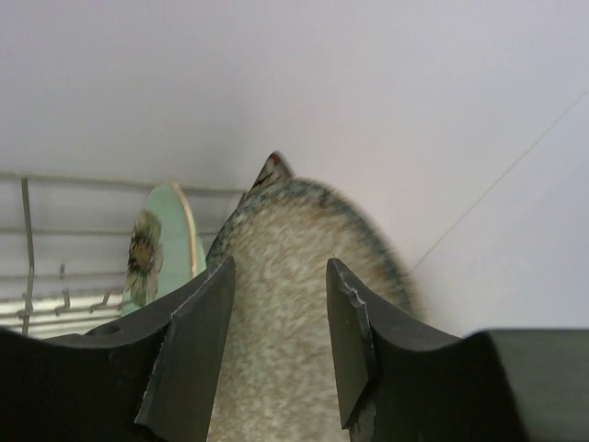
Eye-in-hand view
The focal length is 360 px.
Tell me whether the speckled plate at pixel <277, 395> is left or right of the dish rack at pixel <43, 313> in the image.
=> right
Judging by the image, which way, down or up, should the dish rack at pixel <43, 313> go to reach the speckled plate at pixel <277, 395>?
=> down
